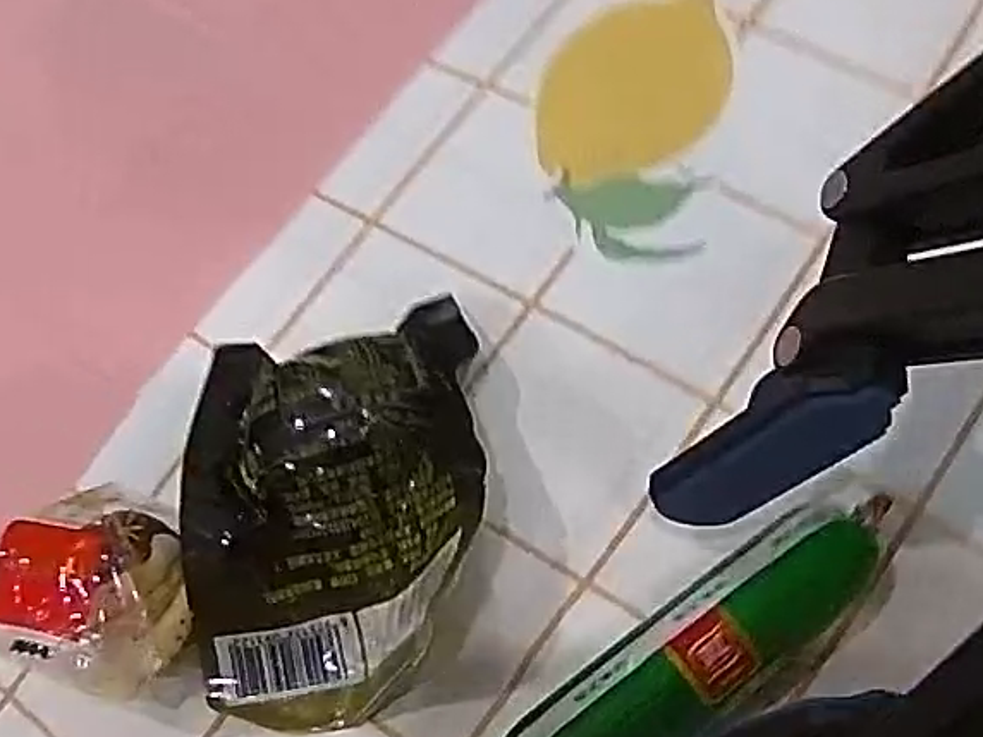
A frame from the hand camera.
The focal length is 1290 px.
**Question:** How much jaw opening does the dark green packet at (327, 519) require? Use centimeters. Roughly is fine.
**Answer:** 6 cm

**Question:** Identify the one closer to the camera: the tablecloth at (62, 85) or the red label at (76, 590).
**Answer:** the red label

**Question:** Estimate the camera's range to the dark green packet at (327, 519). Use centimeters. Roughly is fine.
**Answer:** 26 cm

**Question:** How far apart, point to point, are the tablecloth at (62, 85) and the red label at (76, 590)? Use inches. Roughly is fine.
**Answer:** 8 in

